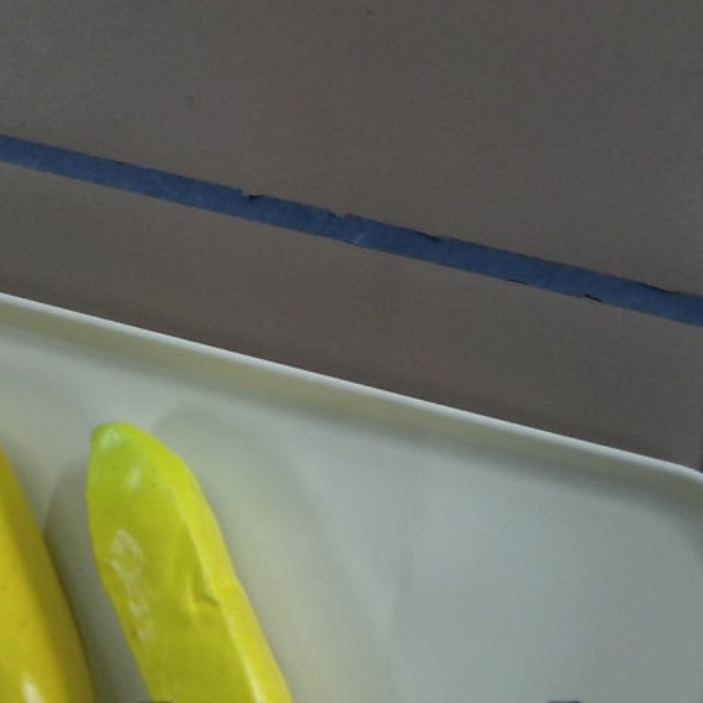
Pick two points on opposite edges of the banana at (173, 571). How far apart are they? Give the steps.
Actual size: about 3.3 cm
Opposite edges: (110, 599), (226, 549)
Apparent size = sqrt((226 - 110)^2 + (599 - 549)^2) = 126 px
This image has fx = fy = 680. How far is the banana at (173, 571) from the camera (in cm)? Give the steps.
Depth = focal length * actual size / apparent size = 680 * 3.3 / 126 = 17.8 cm
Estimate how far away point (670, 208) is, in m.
0.229
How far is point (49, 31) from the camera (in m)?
0.251
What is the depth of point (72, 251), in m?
0.233
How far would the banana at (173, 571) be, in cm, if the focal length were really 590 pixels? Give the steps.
Depth = focal length * actual size / apparent size = 590 * 3.3 / 126 = 15.5 cm
